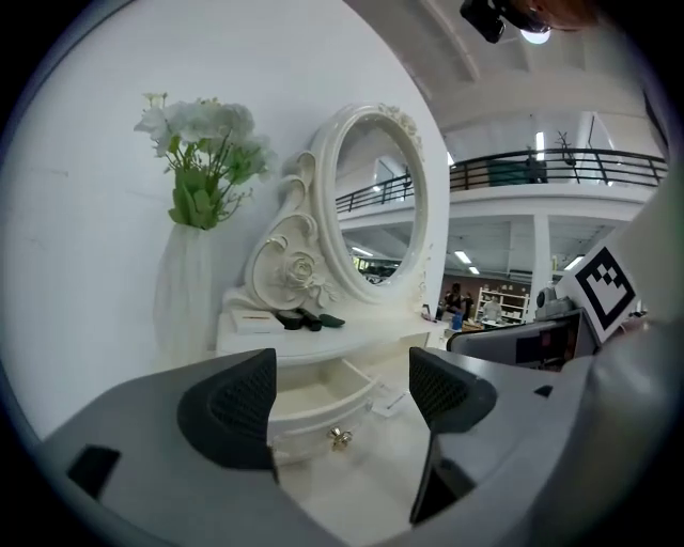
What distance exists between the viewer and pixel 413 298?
588mm

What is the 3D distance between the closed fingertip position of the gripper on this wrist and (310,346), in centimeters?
11.5

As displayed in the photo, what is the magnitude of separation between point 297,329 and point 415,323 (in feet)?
1.376

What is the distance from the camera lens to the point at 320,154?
10.98 inches

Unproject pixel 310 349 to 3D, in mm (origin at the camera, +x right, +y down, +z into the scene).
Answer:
(-44, 99, 191)

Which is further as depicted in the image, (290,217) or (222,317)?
(290,217)

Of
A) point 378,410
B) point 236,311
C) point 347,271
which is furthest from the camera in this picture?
point 347,271

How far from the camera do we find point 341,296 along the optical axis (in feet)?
1.227

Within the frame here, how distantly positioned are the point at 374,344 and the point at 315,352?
12.9 cm

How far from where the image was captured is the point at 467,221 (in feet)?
8.123

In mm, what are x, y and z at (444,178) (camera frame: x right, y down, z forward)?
(631, -594, 846)

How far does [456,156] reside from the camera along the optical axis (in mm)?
2915

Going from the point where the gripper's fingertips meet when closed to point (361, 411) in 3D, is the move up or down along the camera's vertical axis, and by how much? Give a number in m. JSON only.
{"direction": "down", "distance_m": 0.104}

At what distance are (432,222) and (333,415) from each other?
2.357 feet

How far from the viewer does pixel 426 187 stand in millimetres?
580

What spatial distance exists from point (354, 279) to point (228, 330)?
269 millimetres

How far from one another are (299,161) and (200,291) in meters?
0.269

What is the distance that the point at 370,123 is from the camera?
1.299 feet

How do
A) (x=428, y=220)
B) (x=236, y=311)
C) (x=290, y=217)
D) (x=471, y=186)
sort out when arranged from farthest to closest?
(x=471, y=186)
(x=428, y=220)
(x=290, y=217)
(x=236, y=311)

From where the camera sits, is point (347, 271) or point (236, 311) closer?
point (236, 311)

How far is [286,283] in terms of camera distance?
0.280 metres

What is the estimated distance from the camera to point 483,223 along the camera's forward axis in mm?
2367

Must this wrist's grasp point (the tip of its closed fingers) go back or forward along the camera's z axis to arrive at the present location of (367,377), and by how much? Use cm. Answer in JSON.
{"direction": "forward", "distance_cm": 7.3}

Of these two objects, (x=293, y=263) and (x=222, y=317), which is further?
(x=293, y=263)

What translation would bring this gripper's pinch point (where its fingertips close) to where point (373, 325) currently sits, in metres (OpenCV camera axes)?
(0.064, 0.080, 0.279)

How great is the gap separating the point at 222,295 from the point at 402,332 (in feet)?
1.306

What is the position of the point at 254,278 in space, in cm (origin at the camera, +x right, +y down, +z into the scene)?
(-14.8, 1.0, 24.5)
